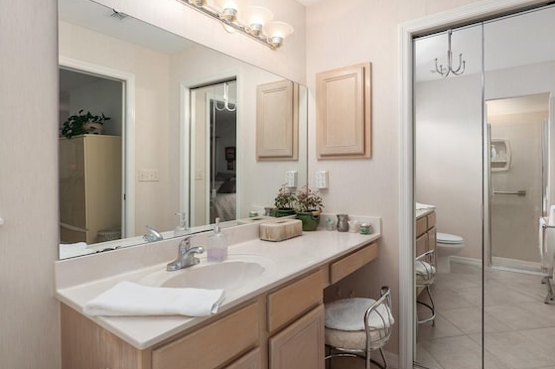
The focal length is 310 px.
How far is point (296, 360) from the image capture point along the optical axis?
1.37 metres

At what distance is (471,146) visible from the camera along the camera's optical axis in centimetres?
180

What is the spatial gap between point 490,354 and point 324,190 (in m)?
1.39

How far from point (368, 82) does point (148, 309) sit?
180 centimetres

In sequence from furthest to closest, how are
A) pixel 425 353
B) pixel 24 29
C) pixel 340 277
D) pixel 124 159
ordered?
1. pixel 425 353
2. pixel 340 277
3. pixel 124 159
4. pixel 24 29

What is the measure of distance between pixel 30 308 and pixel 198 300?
0.63m

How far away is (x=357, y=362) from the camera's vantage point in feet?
6.67

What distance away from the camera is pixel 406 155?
1.89 meters

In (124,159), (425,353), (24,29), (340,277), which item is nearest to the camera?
(24,29)

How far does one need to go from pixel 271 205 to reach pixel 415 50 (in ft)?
4.56

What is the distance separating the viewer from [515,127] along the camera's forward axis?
166 cm

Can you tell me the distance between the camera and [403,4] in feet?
6.22

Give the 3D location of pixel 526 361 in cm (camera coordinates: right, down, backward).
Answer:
(136, 96, -167)

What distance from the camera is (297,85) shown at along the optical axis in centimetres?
230

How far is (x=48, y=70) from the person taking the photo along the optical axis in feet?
3.79

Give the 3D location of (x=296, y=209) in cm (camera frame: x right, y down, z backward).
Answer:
(14, 18, -230)

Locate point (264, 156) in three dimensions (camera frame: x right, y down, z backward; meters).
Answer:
(-0.08, -0.19, -2.13)

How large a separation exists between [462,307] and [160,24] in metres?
2.27

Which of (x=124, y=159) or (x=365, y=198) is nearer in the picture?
(x=124, y=159)

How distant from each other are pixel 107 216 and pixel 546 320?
220 cm

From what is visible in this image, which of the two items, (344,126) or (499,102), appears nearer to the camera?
(499,102)

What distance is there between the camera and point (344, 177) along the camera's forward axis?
2198 millimetres

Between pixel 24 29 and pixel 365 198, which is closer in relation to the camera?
pixel 24 29
